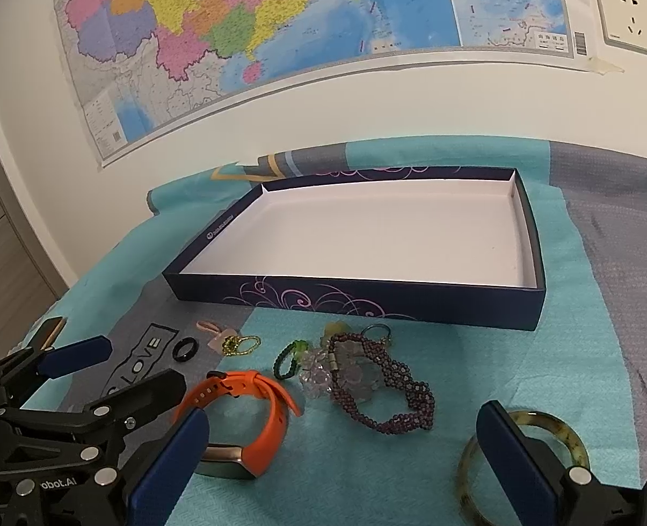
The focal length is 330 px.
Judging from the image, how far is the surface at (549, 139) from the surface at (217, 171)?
19.2 inches.
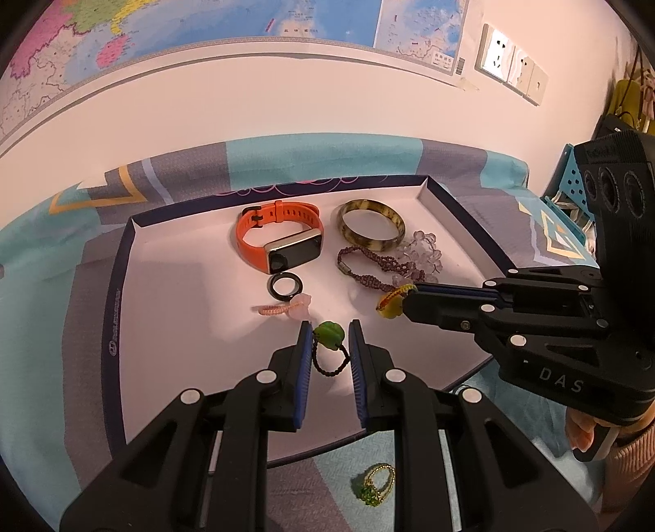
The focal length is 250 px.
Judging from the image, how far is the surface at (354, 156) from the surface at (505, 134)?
13.9 inches.
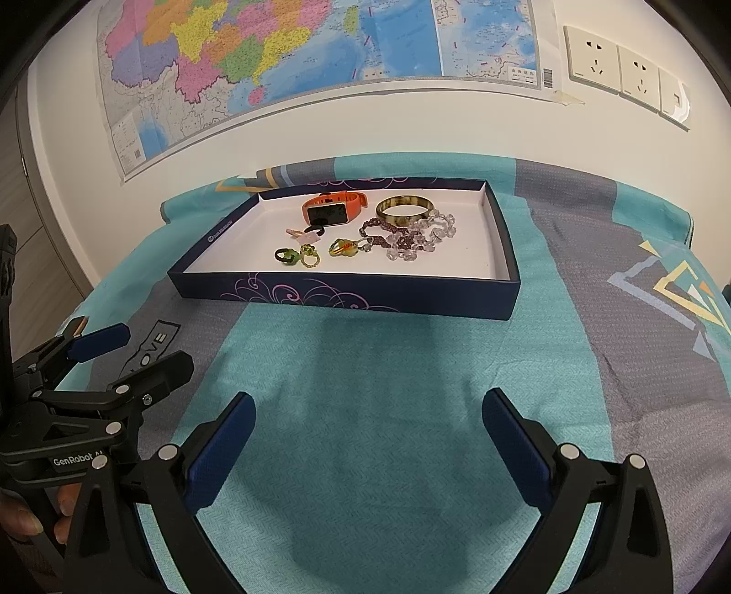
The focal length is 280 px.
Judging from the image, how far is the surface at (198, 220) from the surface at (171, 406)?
16.0 inches.
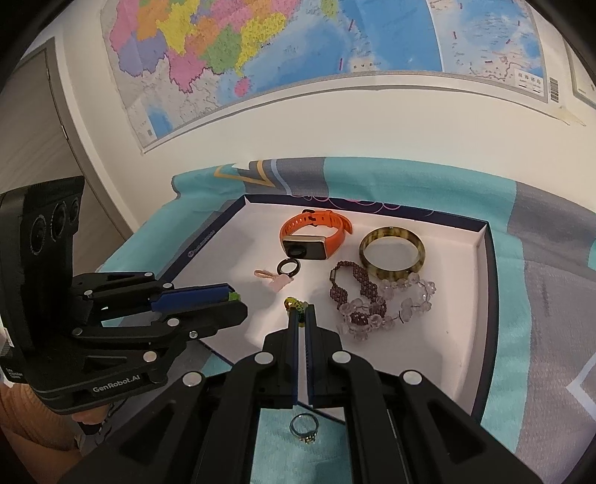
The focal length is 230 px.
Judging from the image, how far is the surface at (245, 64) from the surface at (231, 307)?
13.1 inches.
